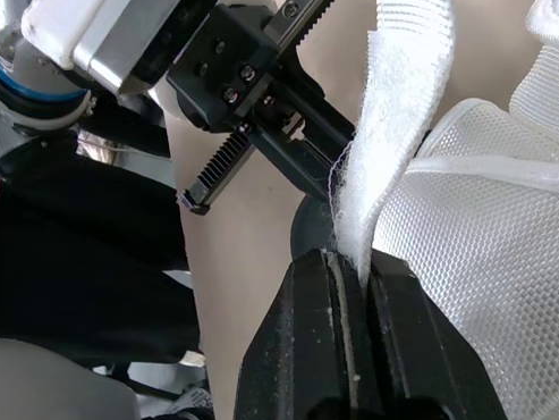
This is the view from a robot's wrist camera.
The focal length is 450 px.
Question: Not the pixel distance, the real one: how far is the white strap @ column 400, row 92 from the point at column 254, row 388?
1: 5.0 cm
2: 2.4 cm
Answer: 1

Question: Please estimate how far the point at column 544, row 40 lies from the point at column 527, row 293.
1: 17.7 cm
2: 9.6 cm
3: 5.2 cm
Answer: 2

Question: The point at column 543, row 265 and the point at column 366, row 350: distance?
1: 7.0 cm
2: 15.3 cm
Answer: 1

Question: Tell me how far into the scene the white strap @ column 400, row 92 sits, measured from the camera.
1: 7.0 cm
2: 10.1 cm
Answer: 1

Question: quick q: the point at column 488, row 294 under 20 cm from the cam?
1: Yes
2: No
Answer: 1

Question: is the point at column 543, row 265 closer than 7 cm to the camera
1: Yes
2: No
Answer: 2

